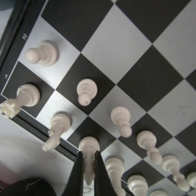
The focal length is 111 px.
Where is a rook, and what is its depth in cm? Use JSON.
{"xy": [26, 96], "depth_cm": 8.6}
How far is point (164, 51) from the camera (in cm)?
7.8
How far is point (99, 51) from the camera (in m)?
0.081
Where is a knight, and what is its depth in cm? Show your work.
Location: (59, 127)
Opposite edges: (48, 150), (64, 113)
Span in pixels = sqrt((64 - 48)**2 + (150 - 113)**2) = 40 px
Physical span ~ 3.0 cm
Depth = focal length * physical span / span in pixels = 111 * 3.0 / 40 = 8.3 cm
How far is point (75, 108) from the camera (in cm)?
9.8
